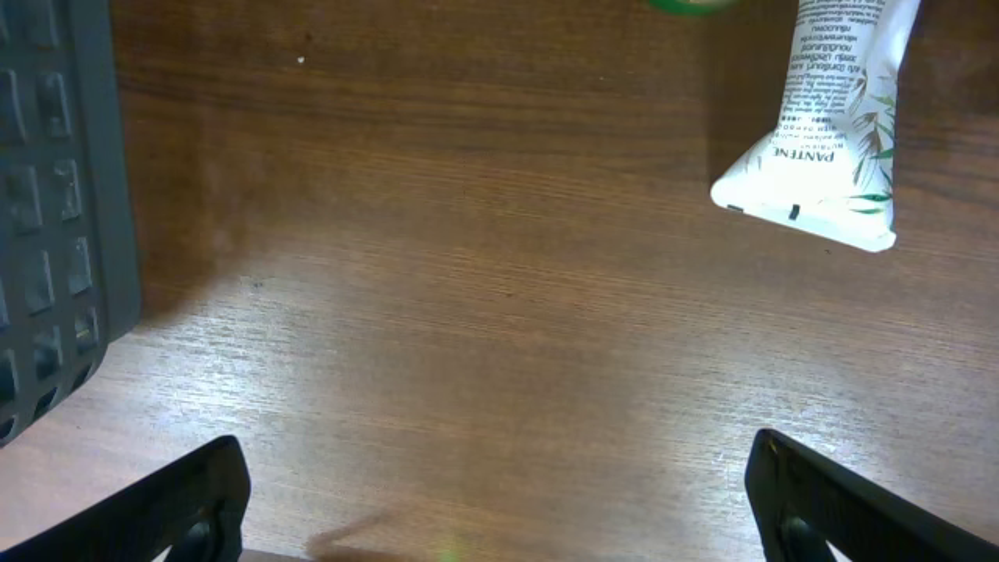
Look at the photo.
How far are the pincers' tips from the white tube?
A) 10.6 centimeters
B) 6.1 centimeters
C) 18.3 centimeters
D) 3.6 centimeters
Answer:
C) 18.3 centimeters
